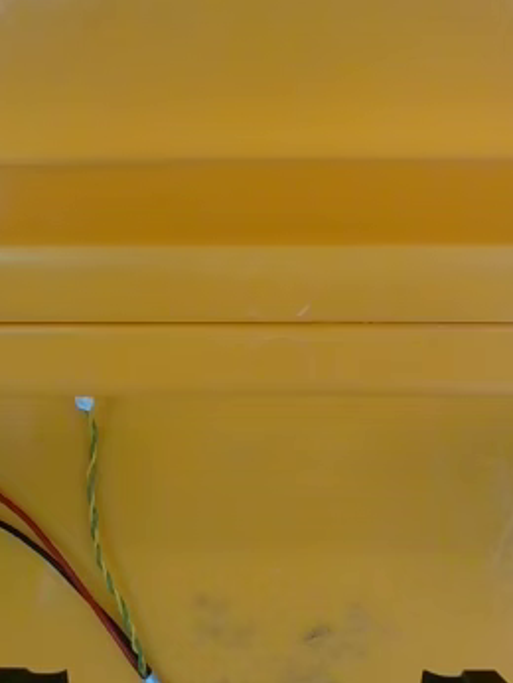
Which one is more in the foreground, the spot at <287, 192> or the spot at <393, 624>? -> The spot at <287, 192>.
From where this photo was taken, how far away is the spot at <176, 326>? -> Around 5.7 inches.
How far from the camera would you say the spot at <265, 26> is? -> Around 7.3 inches.
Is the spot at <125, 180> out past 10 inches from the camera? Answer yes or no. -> No.
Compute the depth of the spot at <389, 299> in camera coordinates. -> Around 5.6 inches.
